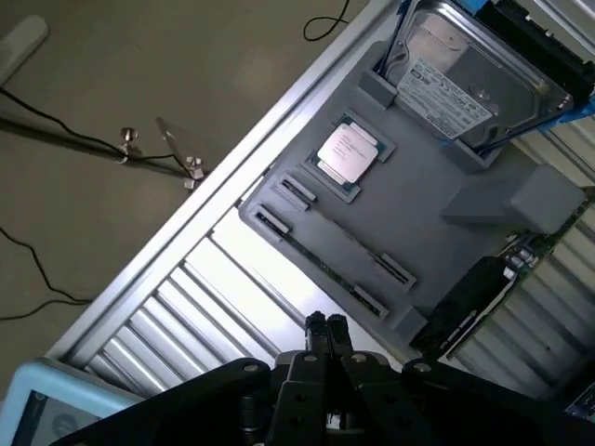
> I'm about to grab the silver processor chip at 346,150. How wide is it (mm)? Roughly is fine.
42 mm
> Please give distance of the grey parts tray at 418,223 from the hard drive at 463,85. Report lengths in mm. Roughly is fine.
131 mm
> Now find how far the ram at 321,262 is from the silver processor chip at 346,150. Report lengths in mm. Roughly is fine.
100 mm
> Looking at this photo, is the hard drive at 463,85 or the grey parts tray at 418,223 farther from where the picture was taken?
The grey parts tray
